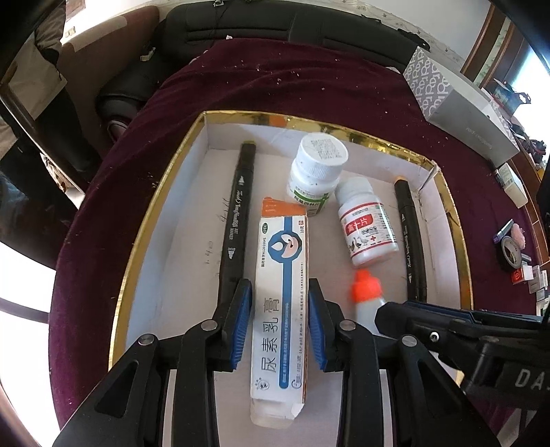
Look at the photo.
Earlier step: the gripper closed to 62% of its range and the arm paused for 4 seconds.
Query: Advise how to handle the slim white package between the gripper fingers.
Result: Grip its sides gently, without crushing it.
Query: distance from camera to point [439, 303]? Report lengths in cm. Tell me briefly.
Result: Maybe 13.1 centimetres.
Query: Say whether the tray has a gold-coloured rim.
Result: Yes, it does.
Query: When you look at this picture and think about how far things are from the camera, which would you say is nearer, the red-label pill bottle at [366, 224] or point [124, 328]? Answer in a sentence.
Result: Point [124, 328] is in front.
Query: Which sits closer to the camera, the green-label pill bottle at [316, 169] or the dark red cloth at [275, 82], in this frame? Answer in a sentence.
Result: The green-label pill bottle is closer to the camera.
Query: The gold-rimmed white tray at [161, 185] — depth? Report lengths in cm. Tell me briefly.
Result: Looks like 11.2 centimetres.
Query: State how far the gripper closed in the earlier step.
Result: 62% of its range
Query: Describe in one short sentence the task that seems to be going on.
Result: The gripper seems to be picking up or placing a slim white package in a tray of small items.
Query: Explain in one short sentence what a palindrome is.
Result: A palindrome is a word or phrase that reads the same forwards and backwards.
